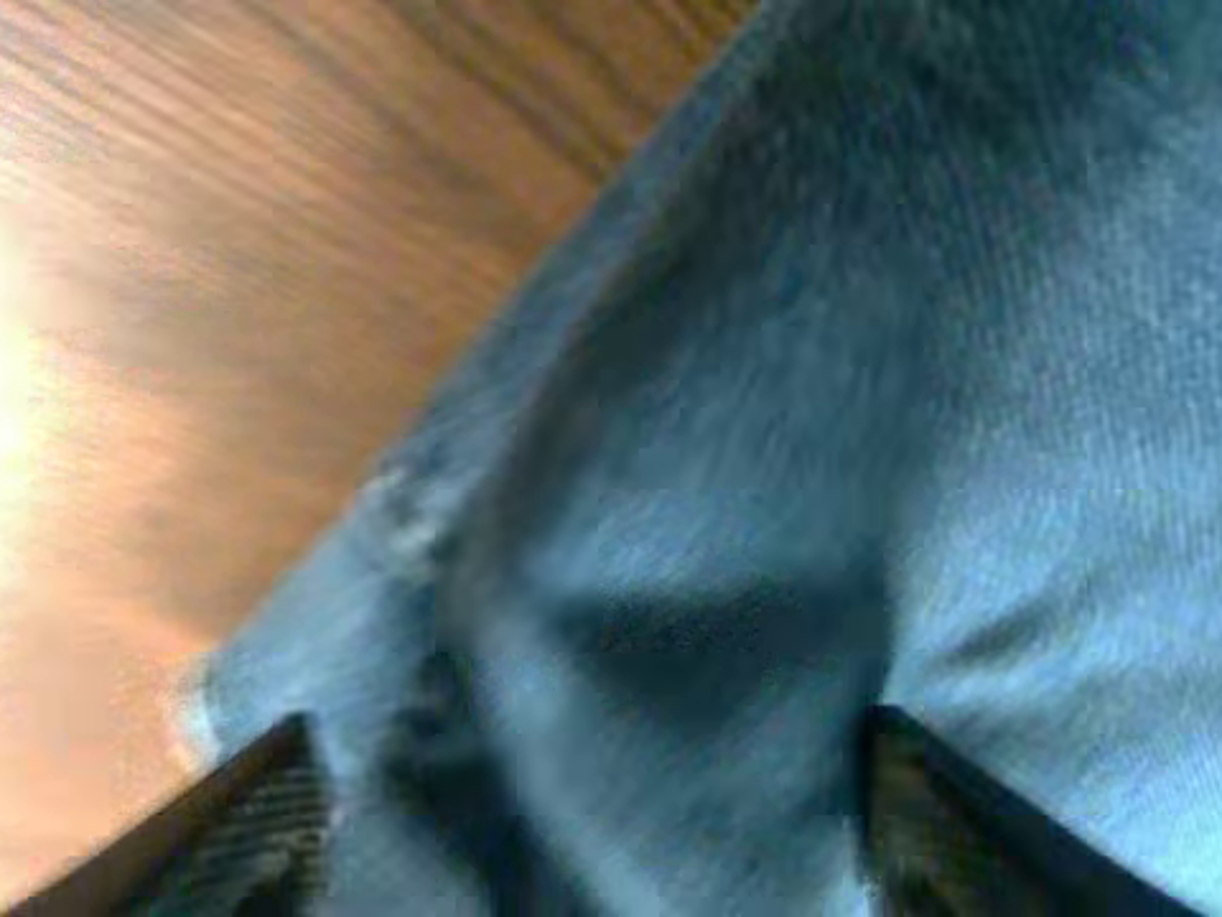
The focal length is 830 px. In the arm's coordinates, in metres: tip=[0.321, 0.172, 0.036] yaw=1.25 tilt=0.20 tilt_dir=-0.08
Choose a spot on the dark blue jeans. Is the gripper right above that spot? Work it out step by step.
Dark blue jeans: at (917, 431)
Spot straight below the gripper: (587, 665)
Error right in the image: about 0.039 m
Error up in the image: about 0.028 m
Image right, in the arm's axes = (cos(yaw), sin(yaw)) = (cos(1.25), sin(1.25)) = (0.315, 0.949)
Image up, in the arm's axes = (-sin(yaw), cos(yaw)) = (-0.949, 0.315)
Move = error right * image right + error up * image up = 0.039 * (0.315, 0.949) + 0.028 * (-0.949, 0.315) = (-0.014, 0.046) m
Goal = tip + move = (0.321, 0.172) + (-0.014, 0.046) = (0.307, 0.218) m
Distance to move = sqrt((-0.014)^2 + 0.046^2) = 0.048 m
Lined up (within 0.02 m)? 0.048 >= 0.02, so no
